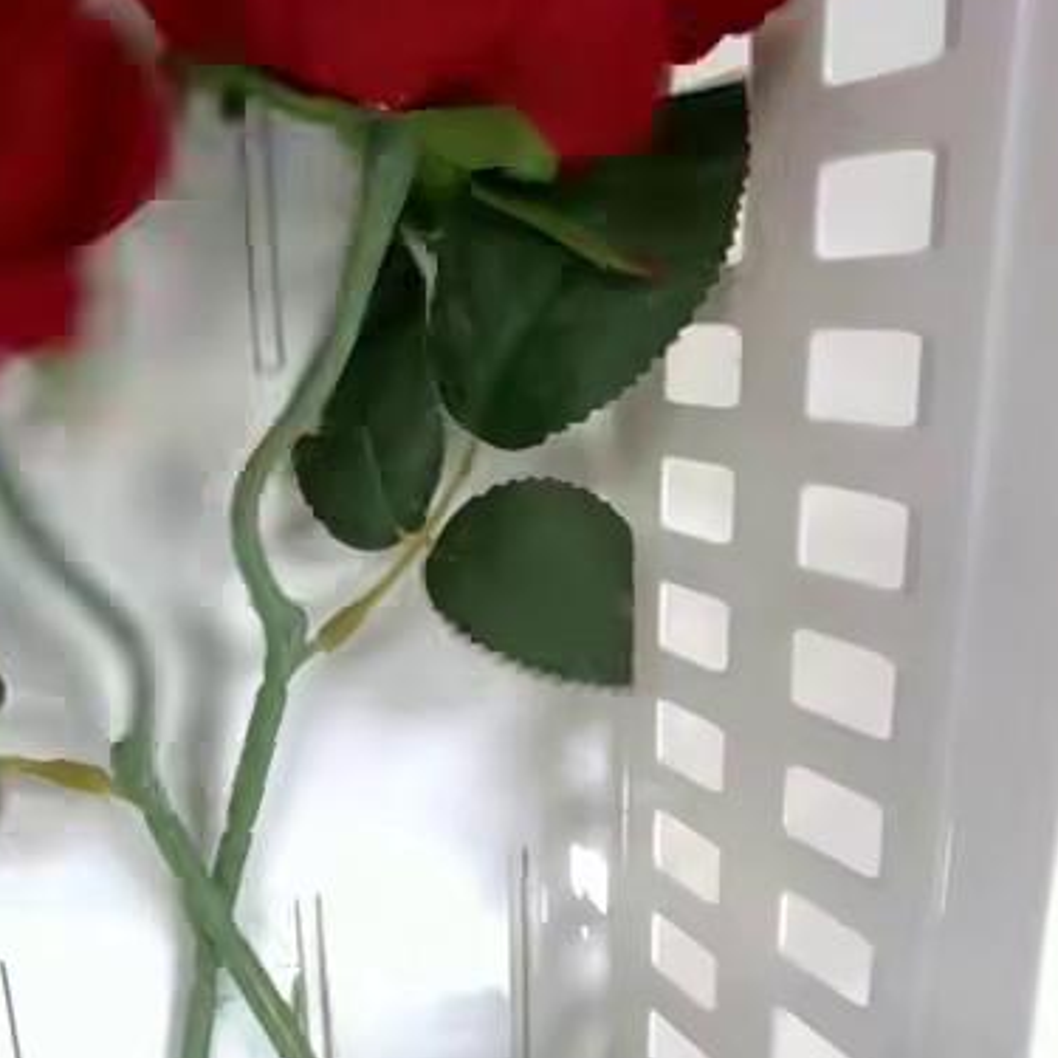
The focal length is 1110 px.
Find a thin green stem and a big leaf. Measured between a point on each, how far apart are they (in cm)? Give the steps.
Thin green stem: at (387, 150), depth ≈ 18.3 cm
Big leaf: at (554, 579), depth ≈ 19.8 cm
Offset across the image ≈ 7.6 cm
Depth offset = 19.8 - 18.3 = 1.5 cm
Distance = √(offset across the image² + depth offset²) = √(7.6² + 1.5²) = 7.7 cm
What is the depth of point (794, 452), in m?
0.190
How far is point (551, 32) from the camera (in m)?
0.151
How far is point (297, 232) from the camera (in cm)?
19.4
